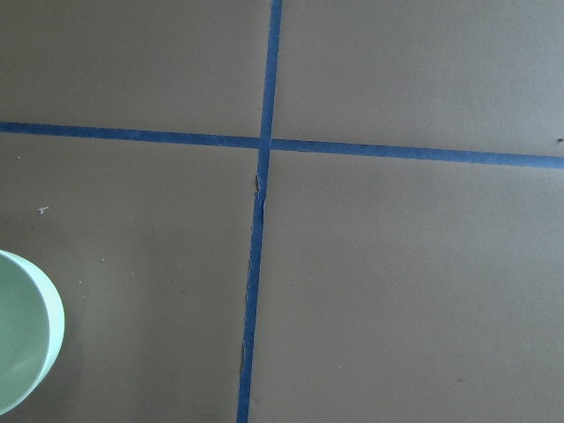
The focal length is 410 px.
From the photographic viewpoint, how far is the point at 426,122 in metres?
0.363

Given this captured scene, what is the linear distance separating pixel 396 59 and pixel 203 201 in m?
0.216

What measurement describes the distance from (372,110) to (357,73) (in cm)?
3.6

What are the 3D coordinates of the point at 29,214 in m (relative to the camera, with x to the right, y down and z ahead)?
(-0.233, 0.004, 0.374)

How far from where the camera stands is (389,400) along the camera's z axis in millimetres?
352

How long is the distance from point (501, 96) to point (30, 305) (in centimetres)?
46.0

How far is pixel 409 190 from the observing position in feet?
1.183

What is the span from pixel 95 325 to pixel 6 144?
0.188 metres

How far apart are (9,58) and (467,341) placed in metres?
0.491

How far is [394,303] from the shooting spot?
14.02 inches

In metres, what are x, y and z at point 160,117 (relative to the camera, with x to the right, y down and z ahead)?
(-0.112, -0.085, 0.373)

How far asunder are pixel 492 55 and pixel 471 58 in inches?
0.75

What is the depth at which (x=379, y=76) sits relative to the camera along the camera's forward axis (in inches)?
14.45

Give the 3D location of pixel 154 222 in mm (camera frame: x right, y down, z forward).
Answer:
(-116, 11, 369)

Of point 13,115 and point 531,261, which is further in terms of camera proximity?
point 13,115

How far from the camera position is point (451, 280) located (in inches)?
13.98

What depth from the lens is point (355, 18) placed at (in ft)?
1.216

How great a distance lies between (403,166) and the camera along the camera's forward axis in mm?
362

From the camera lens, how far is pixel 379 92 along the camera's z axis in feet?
1.202

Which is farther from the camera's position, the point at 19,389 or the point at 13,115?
the point at 13,115
